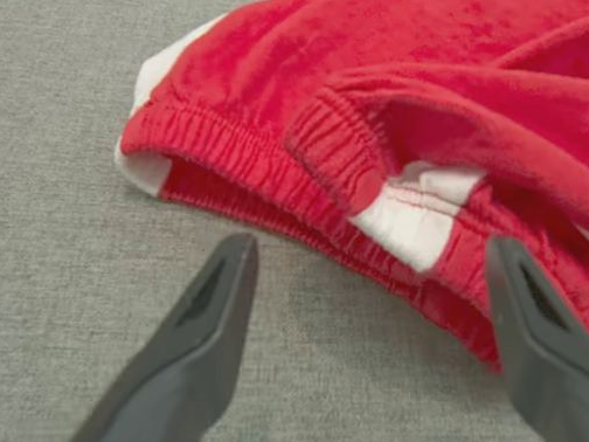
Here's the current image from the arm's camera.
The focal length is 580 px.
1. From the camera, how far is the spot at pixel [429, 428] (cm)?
14.2 cm or so.
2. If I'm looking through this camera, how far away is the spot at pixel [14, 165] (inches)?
The camera is 7.4 in from the spot at pixel [14, 165].
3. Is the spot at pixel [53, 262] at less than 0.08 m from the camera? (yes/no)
No.
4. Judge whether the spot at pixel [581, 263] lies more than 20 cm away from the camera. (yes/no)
No.
